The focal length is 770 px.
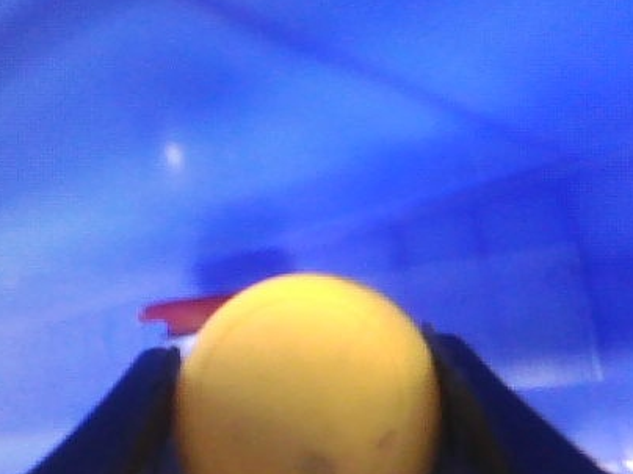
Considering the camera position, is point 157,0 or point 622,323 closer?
point 157,0

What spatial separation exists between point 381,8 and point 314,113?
0.110 ft

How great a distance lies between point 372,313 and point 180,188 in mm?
67

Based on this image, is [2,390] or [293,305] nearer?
[293,305]

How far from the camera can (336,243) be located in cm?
21.4

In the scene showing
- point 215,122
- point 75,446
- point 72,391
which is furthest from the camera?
point 72,391

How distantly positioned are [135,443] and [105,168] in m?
0.069

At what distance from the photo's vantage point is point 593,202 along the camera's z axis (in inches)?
6.92

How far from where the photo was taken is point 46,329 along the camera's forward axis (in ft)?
0.956

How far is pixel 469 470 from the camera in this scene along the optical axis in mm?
92

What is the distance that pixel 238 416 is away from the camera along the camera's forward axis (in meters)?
0.101

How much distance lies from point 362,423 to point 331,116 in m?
0.054

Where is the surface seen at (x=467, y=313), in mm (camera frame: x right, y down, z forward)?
(37, 19, 193)

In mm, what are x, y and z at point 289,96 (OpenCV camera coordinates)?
(-4, -22, 121)

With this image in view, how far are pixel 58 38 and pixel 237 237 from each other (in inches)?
4.65

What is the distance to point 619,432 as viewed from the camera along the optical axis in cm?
17.2

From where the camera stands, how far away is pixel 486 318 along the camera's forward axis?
0.190 m

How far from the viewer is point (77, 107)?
0.115 meters

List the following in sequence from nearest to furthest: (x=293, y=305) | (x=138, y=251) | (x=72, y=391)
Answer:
1. (x=293, y=305)
2. (x=138, y=251)
3. (x=72, y=391)

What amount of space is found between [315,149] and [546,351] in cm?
7.6

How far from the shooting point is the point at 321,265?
0.712 ft

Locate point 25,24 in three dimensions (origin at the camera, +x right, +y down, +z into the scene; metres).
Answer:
(-0.035, -0.025, 0.090)

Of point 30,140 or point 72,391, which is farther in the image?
point 72,391
